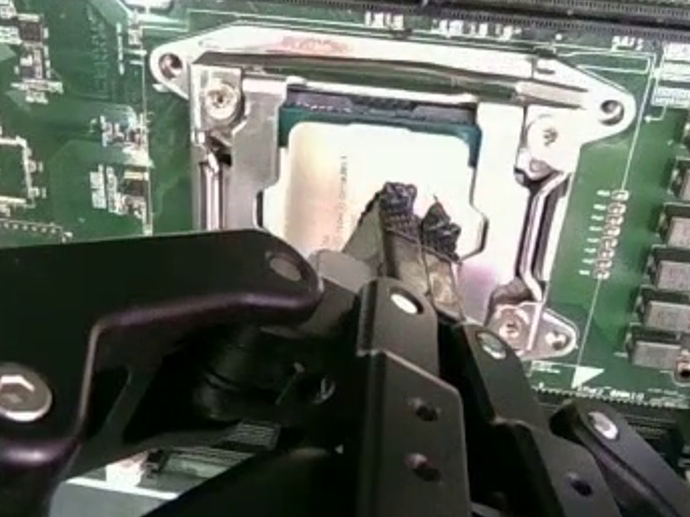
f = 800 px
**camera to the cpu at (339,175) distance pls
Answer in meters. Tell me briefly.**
I'd estimate 0.173 m.

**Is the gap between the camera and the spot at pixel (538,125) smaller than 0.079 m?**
No

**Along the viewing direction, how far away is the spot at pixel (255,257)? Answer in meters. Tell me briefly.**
Around 0.111 m.

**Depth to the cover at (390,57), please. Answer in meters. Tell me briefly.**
Maybe 0.167 m.

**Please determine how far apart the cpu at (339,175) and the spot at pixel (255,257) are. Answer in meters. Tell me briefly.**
Straight line: 0.065 m.

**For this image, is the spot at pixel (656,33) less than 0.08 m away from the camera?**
No

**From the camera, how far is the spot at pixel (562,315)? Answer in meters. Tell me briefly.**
0.189 m, roughly.

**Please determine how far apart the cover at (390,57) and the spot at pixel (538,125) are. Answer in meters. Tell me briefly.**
About 0.033 m.

